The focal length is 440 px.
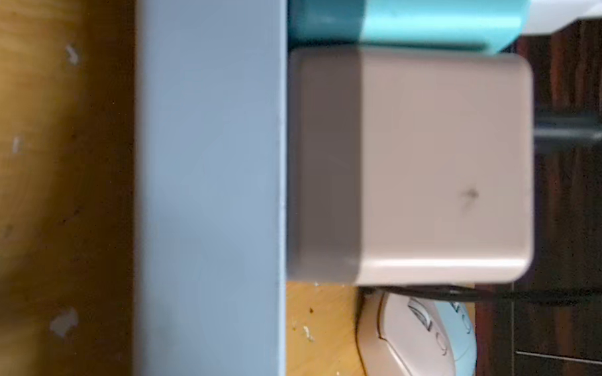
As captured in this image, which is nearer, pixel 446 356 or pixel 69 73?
pixel 69 73

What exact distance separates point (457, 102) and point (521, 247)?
0.094 ft

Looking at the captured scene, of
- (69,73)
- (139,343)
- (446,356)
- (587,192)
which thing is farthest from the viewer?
(587,192)

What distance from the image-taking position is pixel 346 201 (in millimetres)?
87

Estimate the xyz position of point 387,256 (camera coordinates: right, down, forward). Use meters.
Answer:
(0.015, 0.012, 0.087)

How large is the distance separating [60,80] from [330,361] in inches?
6.69

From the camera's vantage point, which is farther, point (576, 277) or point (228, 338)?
point (576, 277)

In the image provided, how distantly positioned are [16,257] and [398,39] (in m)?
0.086

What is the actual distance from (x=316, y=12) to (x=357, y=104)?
0.018 metres

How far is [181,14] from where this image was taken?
82 mm

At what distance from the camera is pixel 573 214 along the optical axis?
583 mm

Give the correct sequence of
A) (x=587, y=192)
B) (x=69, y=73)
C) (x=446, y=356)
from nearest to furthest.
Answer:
(x=69, y=73) < (x=446, y=356) < (x=587, y=192)

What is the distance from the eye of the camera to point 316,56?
92 millimetres

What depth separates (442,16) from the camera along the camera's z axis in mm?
98

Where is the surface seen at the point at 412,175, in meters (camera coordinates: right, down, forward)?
(0.019, -0.001, 0.092)

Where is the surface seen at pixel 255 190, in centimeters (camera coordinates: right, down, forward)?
(-0.8, 0.1, 8.0)

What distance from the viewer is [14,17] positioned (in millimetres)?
84

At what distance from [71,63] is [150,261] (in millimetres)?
49

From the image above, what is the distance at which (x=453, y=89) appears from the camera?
98 millimetres

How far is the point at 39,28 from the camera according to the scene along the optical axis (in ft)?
0.290

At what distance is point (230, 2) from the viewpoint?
0.276 ft

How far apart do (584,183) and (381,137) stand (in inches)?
22.22

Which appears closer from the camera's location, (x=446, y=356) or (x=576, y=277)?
(x=446, y=356)
